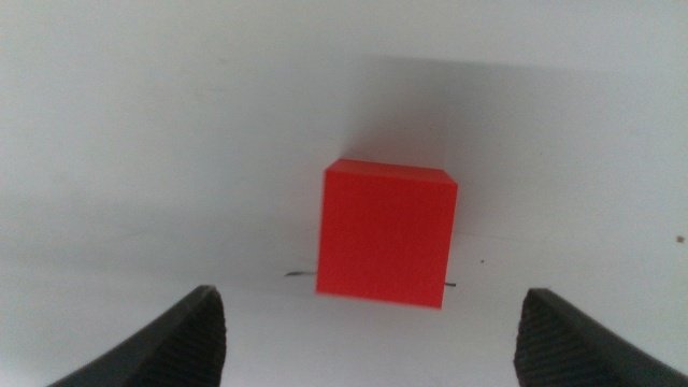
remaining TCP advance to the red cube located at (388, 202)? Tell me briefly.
Around 5.8 centimeters to go.
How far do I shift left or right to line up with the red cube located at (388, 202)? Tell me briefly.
Estimate: 1.0 centimeters to the right.
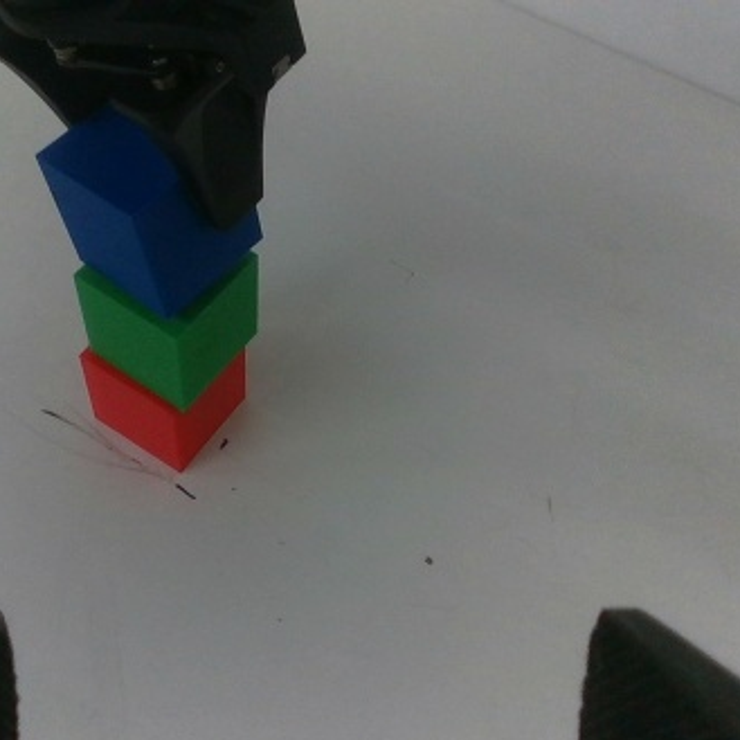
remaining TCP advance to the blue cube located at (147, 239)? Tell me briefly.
Around 22.0 centimeters to go.
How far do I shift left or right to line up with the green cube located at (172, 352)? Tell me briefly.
Estimate: 3.4 centimeters to the left.
